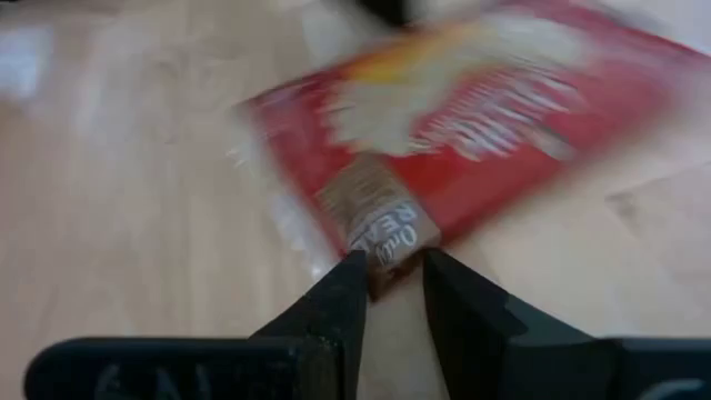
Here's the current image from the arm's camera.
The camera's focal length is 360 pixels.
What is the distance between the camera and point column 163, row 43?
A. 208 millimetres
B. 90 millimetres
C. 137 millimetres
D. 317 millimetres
A

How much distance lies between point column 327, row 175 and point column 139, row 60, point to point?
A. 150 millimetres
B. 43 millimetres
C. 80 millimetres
A

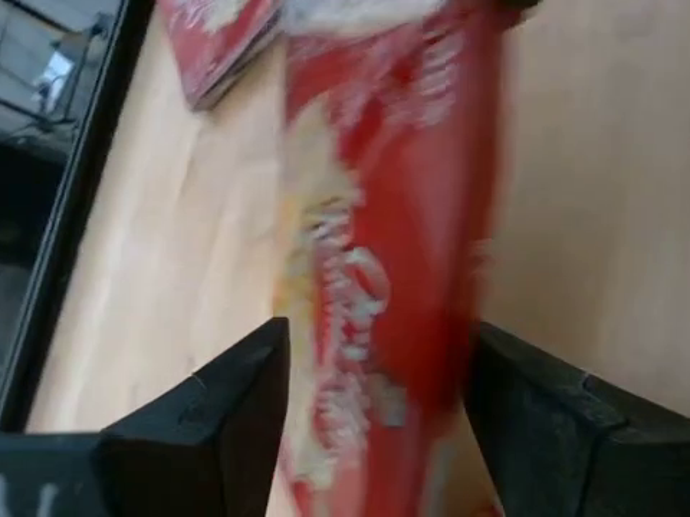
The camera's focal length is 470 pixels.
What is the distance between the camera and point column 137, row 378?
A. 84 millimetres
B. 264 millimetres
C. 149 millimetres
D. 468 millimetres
B

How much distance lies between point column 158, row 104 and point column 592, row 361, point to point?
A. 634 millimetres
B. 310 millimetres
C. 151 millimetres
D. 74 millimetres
B

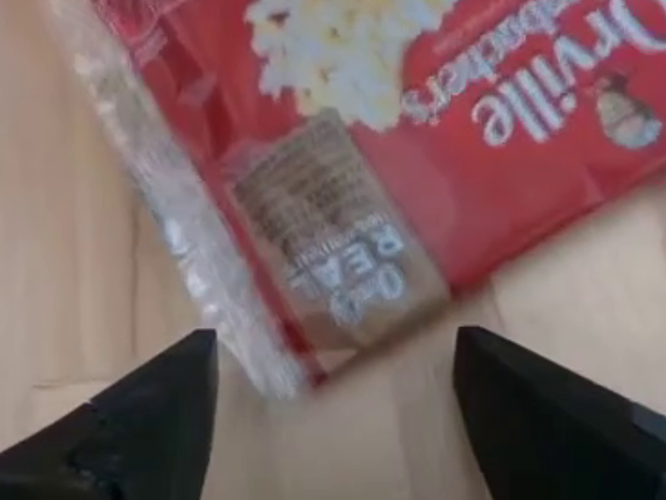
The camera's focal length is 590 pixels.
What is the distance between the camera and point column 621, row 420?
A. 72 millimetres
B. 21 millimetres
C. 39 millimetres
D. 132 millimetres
A

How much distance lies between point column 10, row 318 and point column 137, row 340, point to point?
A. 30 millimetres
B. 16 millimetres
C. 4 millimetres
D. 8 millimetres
A

